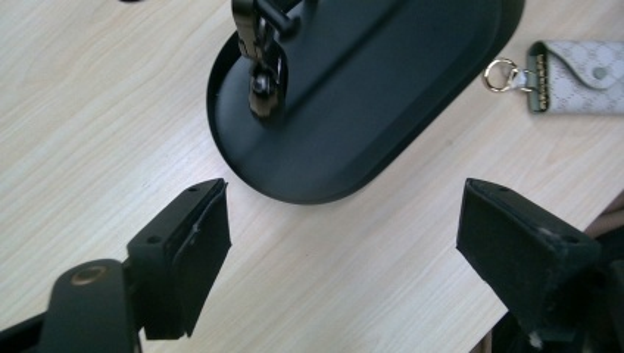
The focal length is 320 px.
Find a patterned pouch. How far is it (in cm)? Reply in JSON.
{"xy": [573, 77], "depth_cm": 27.0}
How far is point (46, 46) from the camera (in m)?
0.250
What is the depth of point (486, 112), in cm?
28.7
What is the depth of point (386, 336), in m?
0.276
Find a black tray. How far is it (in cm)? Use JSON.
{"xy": [386, 56], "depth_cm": 27.5}
